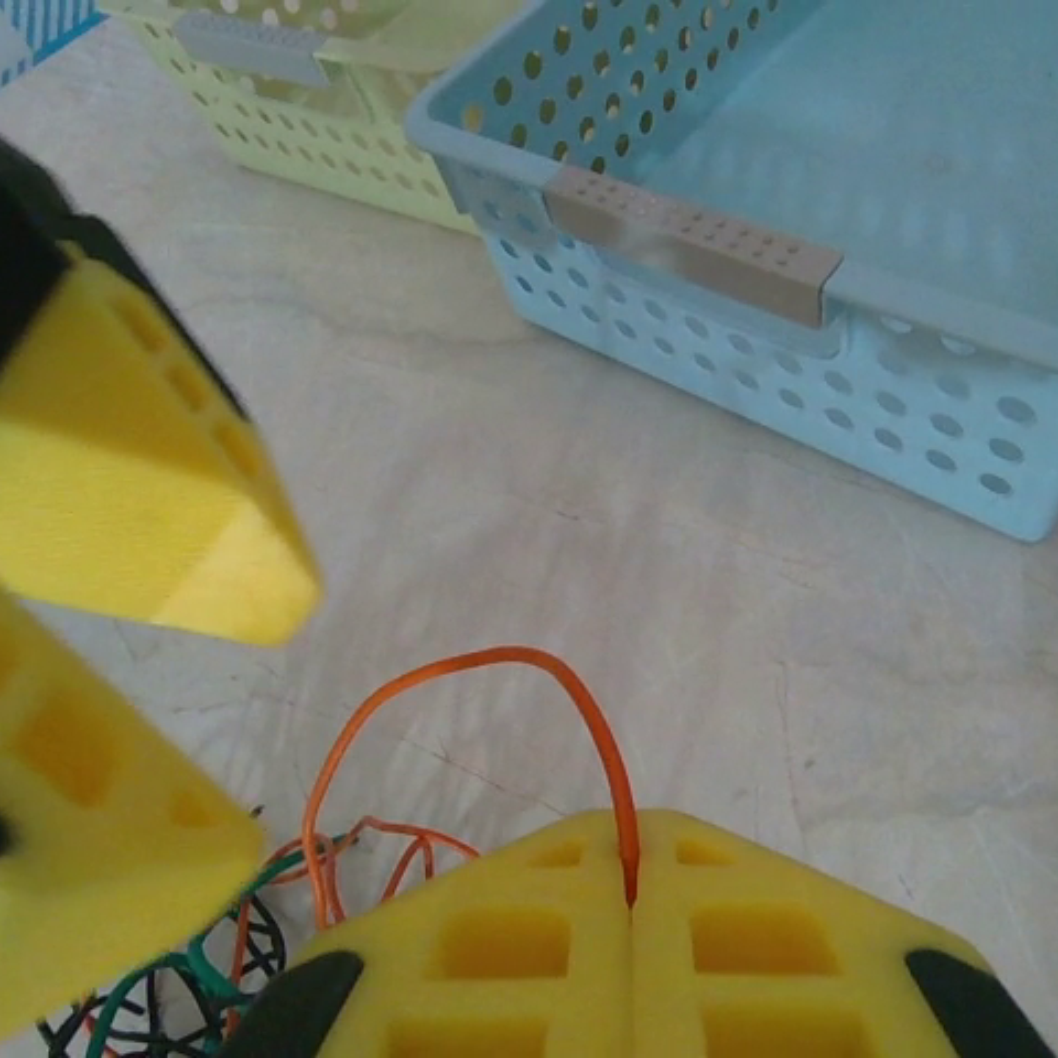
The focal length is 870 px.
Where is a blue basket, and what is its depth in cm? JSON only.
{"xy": [915, 232], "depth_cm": 29.5}
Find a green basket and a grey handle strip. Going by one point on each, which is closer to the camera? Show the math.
Green basket: at (303, 87), depth: about 31.3 cm
Grey handle strip: at (768, 270), depth: about 18.5 cm
Compare the depths: 18.5 < 31.3
Answer: grey handle strip
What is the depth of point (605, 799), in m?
0.215
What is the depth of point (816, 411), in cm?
23.7
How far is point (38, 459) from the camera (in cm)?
12.6
